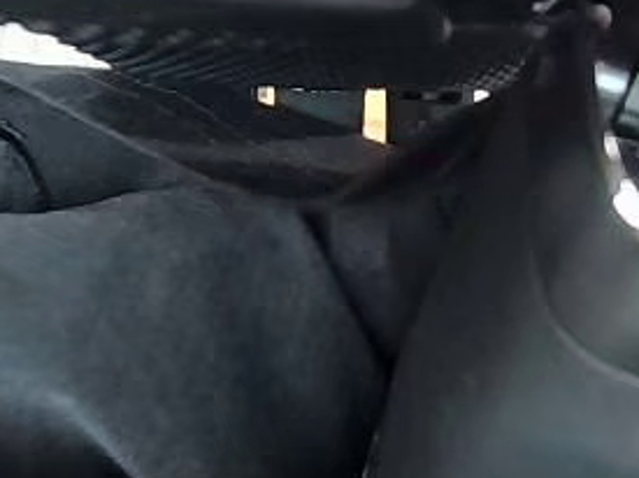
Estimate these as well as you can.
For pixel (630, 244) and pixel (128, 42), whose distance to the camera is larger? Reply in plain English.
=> My answer is pixel (128, 42).
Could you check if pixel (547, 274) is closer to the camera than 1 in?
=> No.
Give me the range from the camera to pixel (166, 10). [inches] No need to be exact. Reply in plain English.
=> Roughly 3 in from the viewpoint.
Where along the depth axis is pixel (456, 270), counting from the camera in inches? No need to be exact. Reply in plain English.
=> 3 in.
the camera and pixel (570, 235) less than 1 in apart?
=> No.
